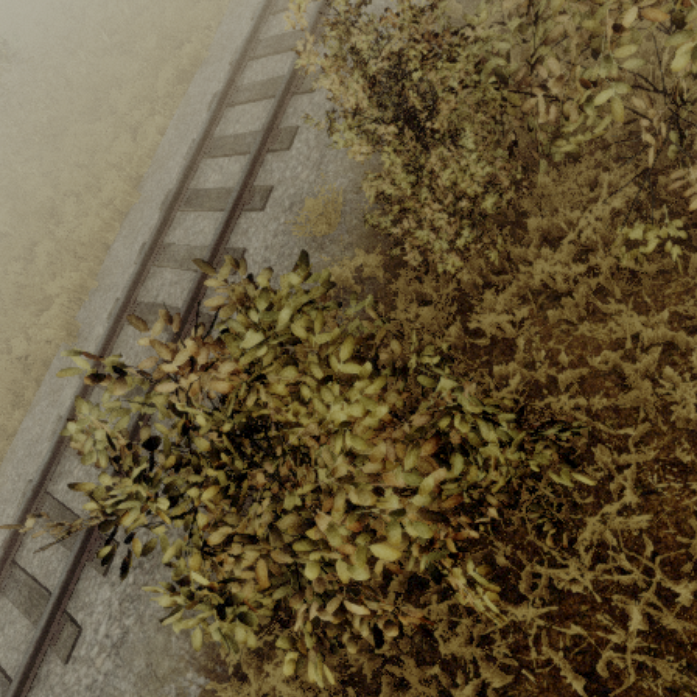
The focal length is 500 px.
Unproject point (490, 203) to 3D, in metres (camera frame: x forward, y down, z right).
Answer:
(4.53, -1.31, 1.29)

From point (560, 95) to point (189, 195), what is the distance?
592 cm

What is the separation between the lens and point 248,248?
7034 millimetres

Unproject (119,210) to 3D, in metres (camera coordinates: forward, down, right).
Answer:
(10.43, -2.86, -4.79)

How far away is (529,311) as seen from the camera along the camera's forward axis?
17.6 feet

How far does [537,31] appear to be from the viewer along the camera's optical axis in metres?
4.04

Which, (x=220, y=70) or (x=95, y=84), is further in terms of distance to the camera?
(x=95, y=84)

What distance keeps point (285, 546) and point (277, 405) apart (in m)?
3.05

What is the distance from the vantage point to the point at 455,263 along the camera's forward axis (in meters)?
5.07

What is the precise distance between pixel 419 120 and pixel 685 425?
3349 millimetres

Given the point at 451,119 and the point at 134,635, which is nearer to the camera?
the point at 451,119

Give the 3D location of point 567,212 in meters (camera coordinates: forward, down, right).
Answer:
(5.07, -1.37, 2.21)

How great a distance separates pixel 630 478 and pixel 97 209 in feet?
35.8

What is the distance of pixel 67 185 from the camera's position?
37.4ft

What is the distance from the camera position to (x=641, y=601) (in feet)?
12.3

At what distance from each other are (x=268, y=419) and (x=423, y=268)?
120 inches

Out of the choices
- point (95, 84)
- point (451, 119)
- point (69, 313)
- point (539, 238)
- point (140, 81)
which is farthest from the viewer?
point (95, 84)

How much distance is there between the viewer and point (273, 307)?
3.30 meters

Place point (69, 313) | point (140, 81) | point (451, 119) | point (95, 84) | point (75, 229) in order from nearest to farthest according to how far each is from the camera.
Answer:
point (451, 119) < point (69, 313) < point (75, 229) < point (140, 81) < point (95, 84)

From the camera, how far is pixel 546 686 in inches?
160

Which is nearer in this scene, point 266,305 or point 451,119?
point 266,305

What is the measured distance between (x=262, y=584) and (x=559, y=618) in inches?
112

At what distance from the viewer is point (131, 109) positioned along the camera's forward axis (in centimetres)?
1210
